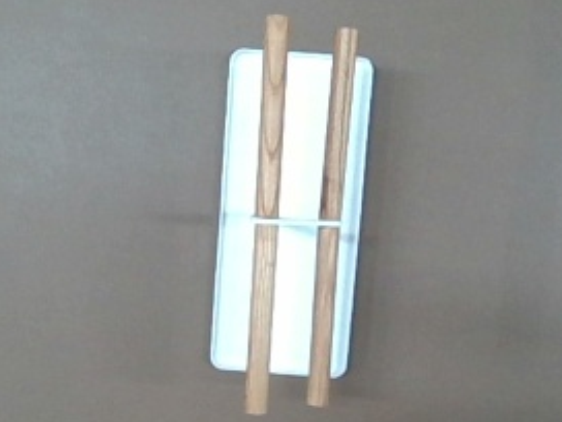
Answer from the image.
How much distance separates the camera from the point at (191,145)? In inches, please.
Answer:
approximately 24.3 inches
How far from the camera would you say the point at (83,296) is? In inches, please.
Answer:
approximately 24.3 inches
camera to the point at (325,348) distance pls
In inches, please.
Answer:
approximately 20.7 inches
